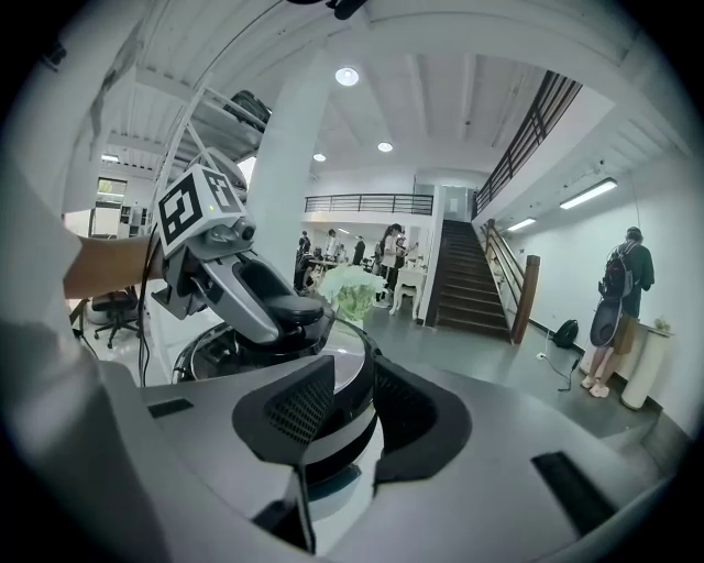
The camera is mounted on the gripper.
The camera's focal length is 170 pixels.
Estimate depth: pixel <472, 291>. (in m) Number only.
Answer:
2.695
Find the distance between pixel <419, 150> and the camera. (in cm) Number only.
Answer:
555.3
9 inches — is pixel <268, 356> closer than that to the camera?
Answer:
Yep
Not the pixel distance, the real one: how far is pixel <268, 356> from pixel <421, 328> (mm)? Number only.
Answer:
2480
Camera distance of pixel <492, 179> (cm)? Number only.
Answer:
345.2
